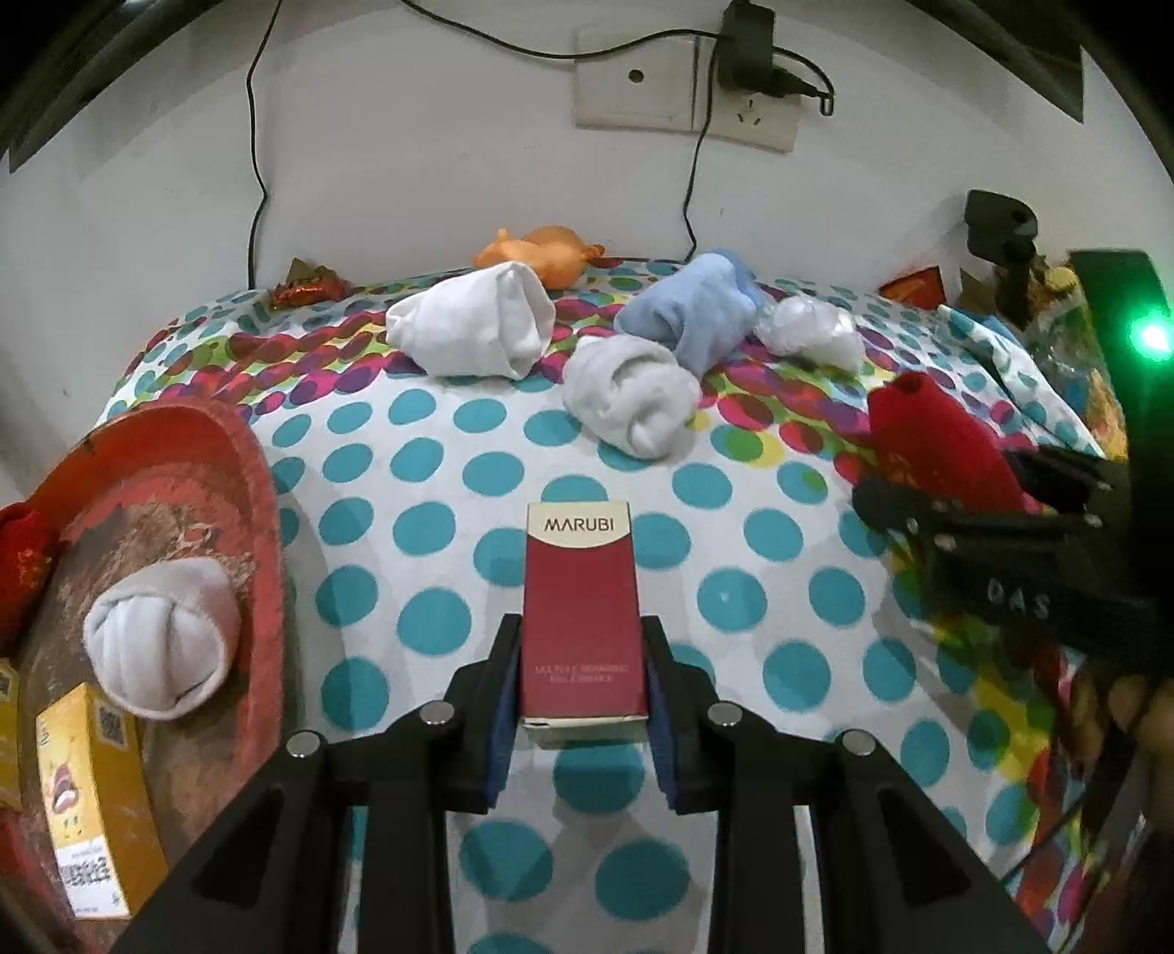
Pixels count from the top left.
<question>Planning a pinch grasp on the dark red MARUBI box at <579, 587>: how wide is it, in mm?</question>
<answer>Looks like 27 mm.</answer>
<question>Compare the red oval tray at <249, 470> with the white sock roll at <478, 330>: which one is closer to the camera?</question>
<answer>The nearer one is the red oval tray.</answer>
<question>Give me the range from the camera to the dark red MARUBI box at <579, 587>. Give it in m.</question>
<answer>That's 0.109 m.</answer>
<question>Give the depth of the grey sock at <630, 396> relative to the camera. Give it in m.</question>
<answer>The depth is 0.167 m.</answer>
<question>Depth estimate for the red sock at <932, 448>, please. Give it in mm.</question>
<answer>Approximately 137 mm.</answer>
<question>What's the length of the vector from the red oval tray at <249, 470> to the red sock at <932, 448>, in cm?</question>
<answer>Around 25.3 cm.</answer>
